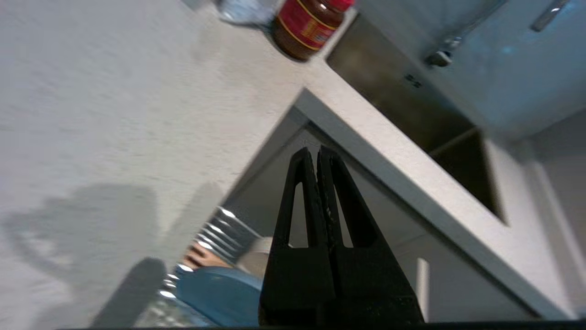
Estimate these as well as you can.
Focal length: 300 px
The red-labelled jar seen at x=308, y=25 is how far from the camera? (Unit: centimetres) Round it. Approximately 41 cm.
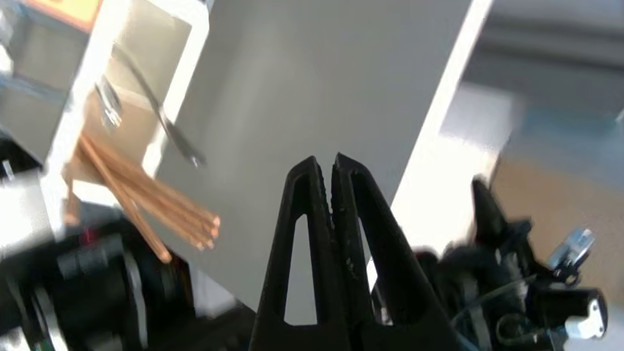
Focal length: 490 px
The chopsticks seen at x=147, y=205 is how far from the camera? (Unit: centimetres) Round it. Approximately 36 cm.
